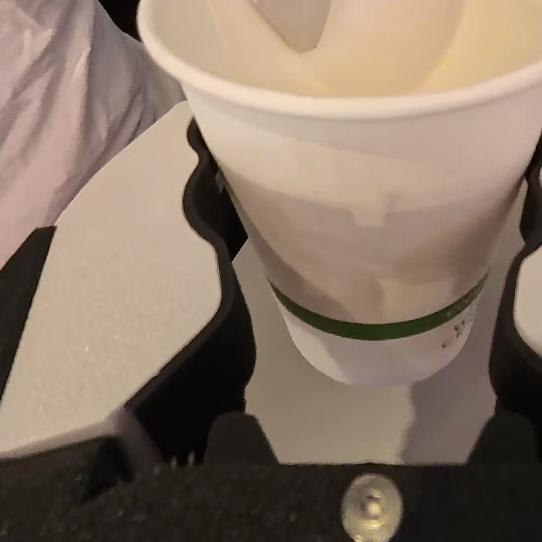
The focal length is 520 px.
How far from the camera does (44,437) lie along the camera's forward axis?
7.0cm

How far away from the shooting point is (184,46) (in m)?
0.102

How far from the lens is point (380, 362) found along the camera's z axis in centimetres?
13.7

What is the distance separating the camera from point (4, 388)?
74 mm

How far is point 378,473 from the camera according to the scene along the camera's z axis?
0.056 meters

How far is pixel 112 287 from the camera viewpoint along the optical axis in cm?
8.4

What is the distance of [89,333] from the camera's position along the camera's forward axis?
7.9cm

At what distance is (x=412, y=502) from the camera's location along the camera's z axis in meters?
0.054

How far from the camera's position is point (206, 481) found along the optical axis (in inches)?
2.31
